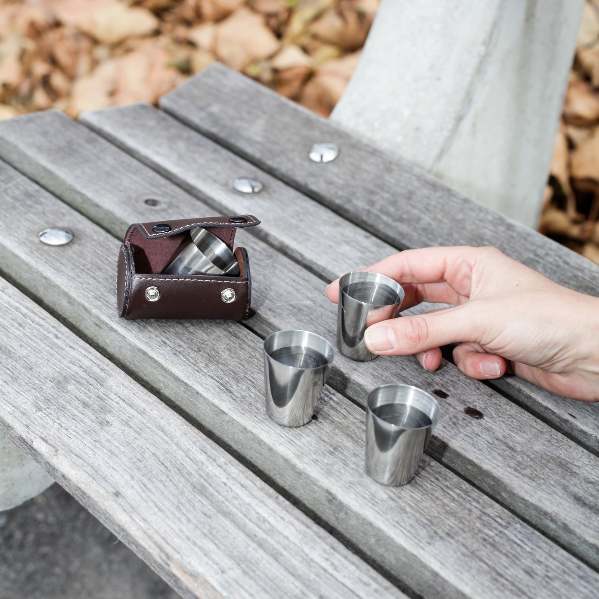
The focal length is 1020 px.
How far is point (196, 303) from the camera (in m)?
0.56
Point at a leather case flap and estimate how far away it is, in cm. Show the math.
Position in the image: (177, 238)
Edges: (133, 249), (257, 219)
Span in the image = √((257 − 133)² + (249 − 219)²) = 128 px
True span ≈ 7.2 cm
Distance from the camera = focal length × true span ÷ span in the image = 1020 × 7.2 ÷ 128 = 57.4 cm
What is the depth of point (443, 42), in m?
0.76
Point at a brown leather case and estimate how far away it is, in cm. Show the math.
Position in the image: (178, 287)
Edges: (117, 273), (249, 272)
Span in the image = √((249 − 117)² + (273 − 272)²) = 132 px
True span ≈ 7.2 cm
Distance from the camera = focal length × true span ÷ span in the image = 1020 × 7.2 ÷ 132 = 55.6 cm
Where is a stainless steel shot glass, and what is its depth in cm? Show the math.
Position in the image: (397, 431)
Edges: (386, 484), (408, 384)
Span in the image = √((408 − 386)² + (484 − 384)²) = 102 px
True span ≈ 4.9 cm
Distance from the camera = focal length × true span ÷ span in the image = 1020 × 4.9 ÷ 102 = 49.0 cm
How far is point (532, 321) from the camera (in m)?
0.55
